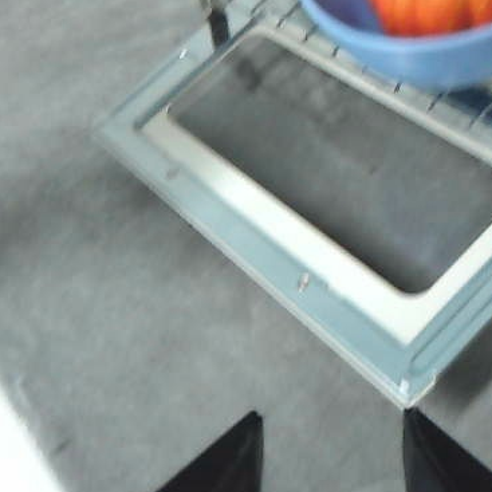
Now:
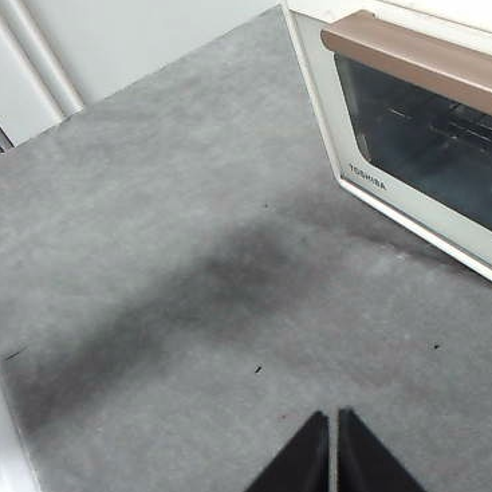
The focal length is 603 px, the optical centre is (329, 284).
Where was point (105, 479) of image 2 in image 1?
[51, 346]
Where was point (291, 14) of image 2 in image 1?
out of view
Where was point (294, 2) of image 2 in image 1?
out of view
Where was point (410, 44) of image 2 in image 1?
out of view
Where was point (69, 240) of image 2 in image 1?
out of view
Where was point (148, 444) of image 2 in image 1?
[88, 307]
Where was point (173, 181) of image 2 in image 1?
[68, 28]
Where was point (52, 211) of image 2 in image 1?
out of view
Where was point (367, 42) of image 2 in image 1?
out of view
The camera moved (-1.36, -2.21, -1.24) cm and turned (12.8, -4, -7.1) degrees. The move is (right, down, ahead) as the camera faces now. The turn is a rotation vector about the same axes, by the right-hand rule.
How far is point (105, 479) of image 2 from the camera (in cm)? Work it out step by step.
Match in image 1: (51, 346)
Lens distortion: small
With the camera's turn undone = (51, 346) rotated by (-12.8, 4, 7.1) degrees = (76, 450)
Parallax in x = 76 - 105 = -29 px
Pixels from centre = 76 - 329 = -253 px
Depth = (focal length · move right - pixels from centre · move ahead) / parallax = (603 · (-1.36) - (-253) · (-1.24)) / (-29) = (-820.08 - 313.72) / (-29) = -1133.8 / (-29) = 39.1 cm
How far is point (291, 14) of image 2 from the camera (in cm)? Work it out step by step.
Match in image 1: out of view, so can't triangulate
Depth ≈ 39.5 cm
